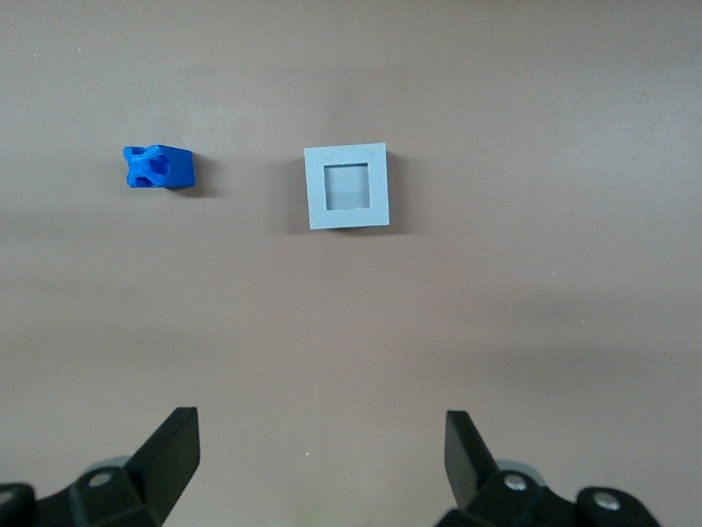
depth of point [8, 125] (inches): 22.0
depth of point [293, 335] (inches): 23.0
depth of point [608, 242] (inches): 21.4
depth of point [531, 472] (inches): 23.6
depth of point [415, 29] (inches): 20.3
depth of point [258, 360] (inches): 23.4
point [420, 509] depth from viewpoint (inches): 24.3
